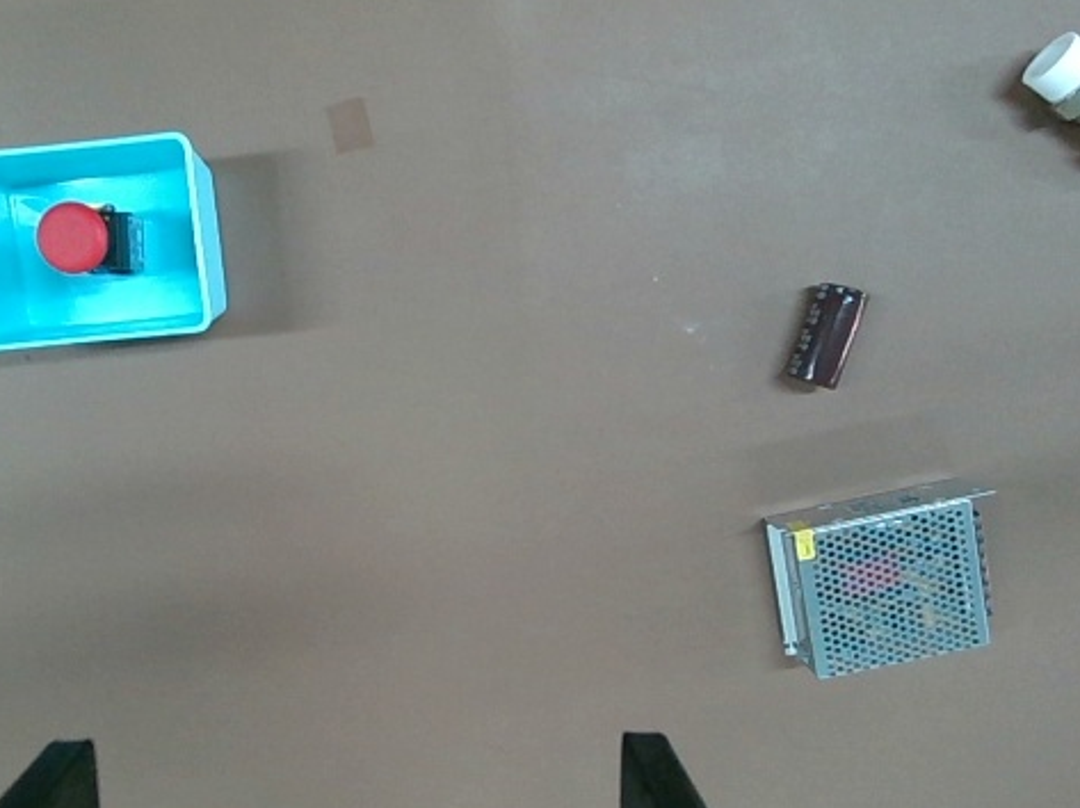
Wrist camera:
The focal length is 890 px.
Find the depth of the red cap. 47.4cm
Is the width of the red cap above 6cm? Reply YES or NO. NO
